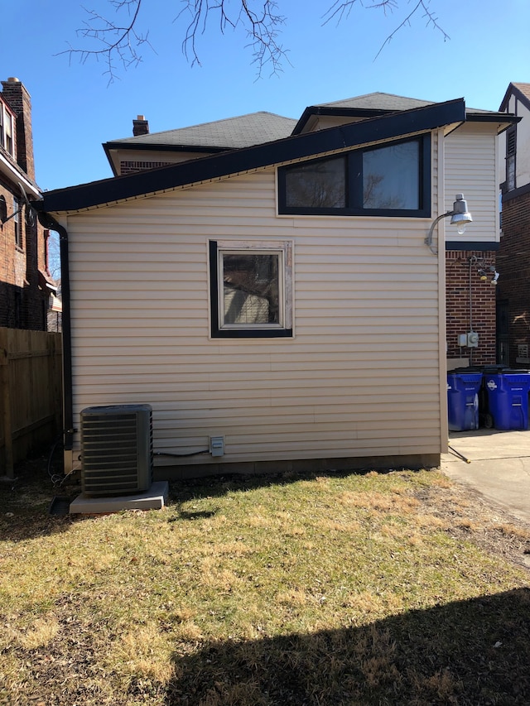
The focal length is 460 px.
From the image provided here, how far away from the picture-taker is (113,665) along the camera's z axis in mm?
2373

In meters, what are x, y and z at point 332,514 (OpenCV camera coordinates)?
(0.65, 1.55, 4.43)

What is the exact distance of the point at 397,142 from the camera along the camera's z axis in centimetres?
601

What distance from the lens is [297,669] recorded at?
2.37m

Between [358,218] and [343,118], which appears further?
[343,118]

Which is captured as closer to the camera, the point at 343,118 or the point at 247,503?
the point at 247,503

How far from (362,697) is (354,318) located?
4350mm

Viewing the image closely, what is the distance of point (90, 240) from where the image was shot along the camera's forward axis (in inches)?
211

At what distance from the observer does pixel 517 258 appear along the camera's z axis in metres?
13.8

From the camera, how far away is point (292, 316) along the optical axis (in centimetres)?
577

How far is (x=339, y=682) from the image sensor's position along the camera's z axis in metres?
2.29

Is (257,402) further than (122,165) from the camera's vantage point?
No

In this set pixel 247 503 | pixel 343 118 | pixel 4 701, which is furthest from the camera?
pixel 343 118

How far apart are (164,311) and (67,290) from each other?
3.66 ft

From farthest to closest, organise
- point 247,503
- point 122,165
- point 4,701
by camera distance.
point 122,165 → point 247,503 → point 4,701

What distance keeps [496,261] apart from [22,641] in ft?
51.5

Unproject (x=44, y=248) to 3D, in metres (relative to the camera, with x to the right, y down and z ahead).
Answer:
(-7.73, -3.65, 16.16)

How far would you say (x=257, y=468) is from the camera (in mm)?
5836

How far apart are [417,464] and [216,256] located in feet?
12.5

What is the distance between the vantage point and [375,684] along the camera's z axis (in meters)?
2.27

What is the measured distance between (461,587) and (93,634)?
7.77ft

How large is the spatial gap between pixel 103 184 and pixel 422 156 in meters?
4.04

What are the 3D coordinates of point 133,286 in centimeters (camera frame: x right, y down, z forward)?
(-155, -78, 545)
